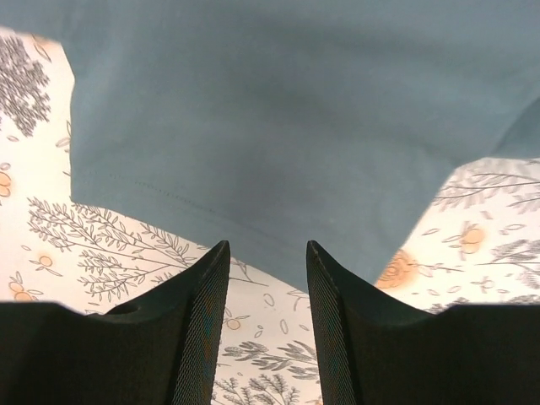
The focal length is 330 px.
How deep is the teal shirt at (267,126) relative to the fingertips, in the gripper's pointing direction?
1. 3.8 cm
2. 6.0 cm
2
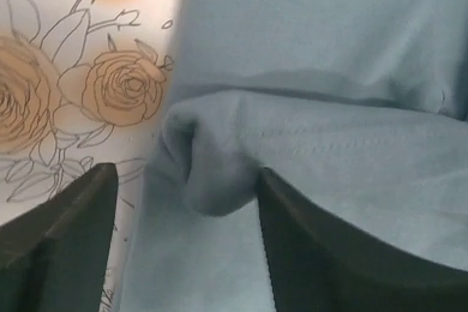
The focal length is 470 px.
How deep is the teal shirt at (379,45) relative to the fingertips, in the gripper's pointing direction?
1. 18.2 cm
2. 4.6 cm
3. 9.2 cm
2
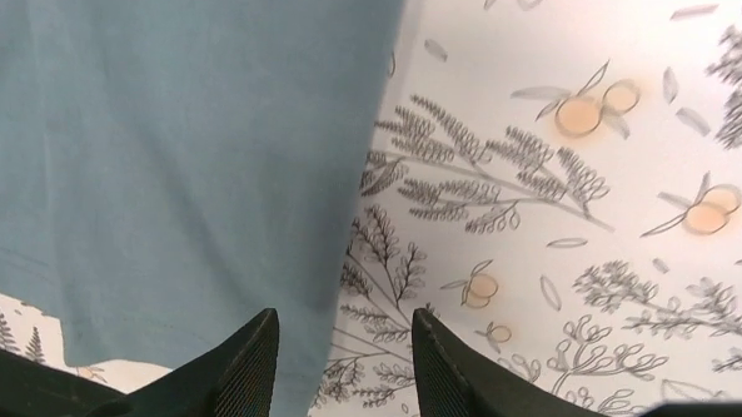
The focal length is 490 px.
How deep is the teal shirt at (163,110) relative to the fingertips, in the gripper's pointing direction?
1. 5.8 cm
2. 3.9 cm
1
